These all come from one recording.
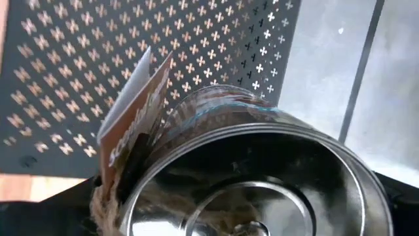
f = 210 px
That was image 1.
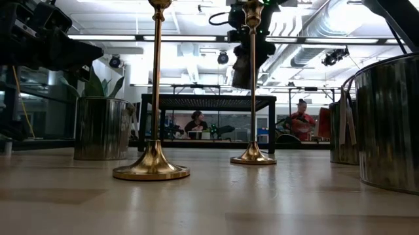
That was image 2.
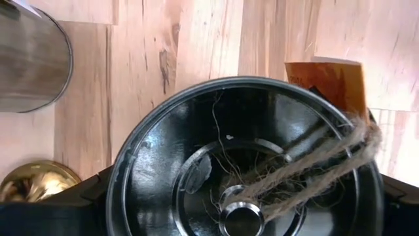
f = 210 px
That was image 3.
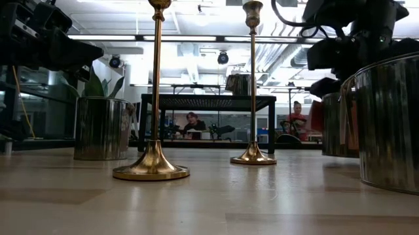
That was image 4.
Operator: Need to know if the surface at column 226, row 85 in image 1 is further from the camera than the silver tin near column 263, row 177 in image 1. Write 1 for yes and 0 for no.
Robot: 1
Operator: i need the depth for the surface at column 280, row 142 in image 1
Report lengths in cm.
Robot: About 7.4 cm.
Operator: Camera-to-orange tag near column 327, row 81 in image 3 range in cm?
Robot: Roughly 8.0 cm.
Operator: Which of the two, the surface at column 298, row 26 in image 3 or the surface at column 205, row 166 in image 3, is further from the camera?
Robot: The surface at column 298, row 26 in image 3 is more distant.
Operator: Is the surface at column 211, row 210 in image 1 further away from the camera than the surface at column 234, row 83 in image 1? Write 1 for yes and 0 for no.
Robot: 0
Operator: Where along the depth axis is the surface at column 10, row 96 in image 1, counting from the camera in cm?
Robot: Roughly 14.4 cm from the viewpoint.
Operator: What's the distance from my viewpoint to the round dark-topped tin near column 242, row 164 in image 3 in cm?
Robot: It's 6.9 cm away.
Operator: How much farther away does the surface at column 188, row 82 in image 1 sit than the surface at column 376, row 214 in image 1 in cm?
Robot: Estimated 12.1 cm.
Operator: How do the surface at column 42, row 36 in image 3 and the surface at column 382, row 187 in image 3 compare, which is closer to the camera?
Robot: The surface at column 382, row 187 in image 3 is closest.
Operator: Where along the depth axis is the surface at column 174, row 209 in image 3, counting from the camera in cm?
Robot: That's 7.1 cm.
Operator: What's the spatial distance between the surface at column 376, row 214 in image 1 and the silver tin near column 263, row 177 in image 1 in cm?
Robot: Around 3.5 cm, point to point.
